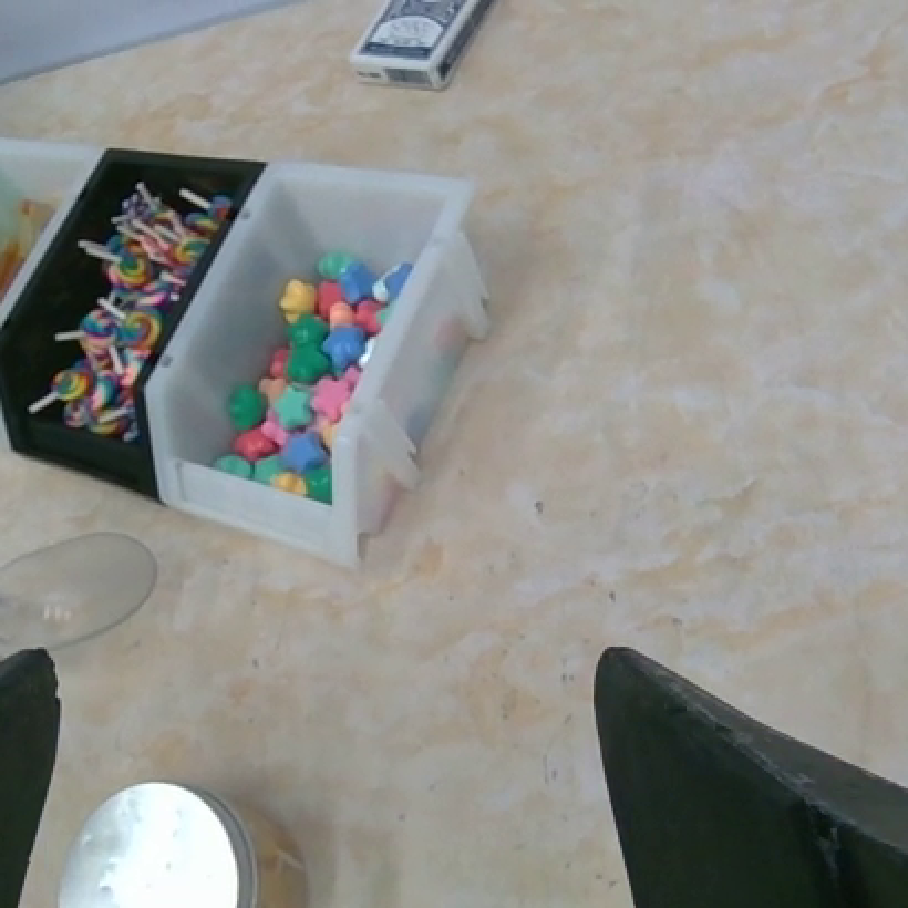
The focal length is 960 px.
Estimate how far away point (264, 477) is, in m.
0.497
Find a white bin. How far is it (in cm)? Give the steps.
Position in the image: (320, 207)
Edge pixels: (237, 529), (402, 173)
Apparent size = √((402 − 237)² + (529 − 173)²) = 392 px
Real size ≈ 18.9 cm
Distance = focal length × real size / apparent size = 960 × 18.9 / 392 = 46.3 cm
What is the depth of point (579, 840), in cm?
38.5
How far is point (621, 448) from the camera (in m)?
0.446
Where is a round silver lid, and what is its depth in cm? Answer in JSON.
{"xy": [151, 902], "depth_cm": 37.1}
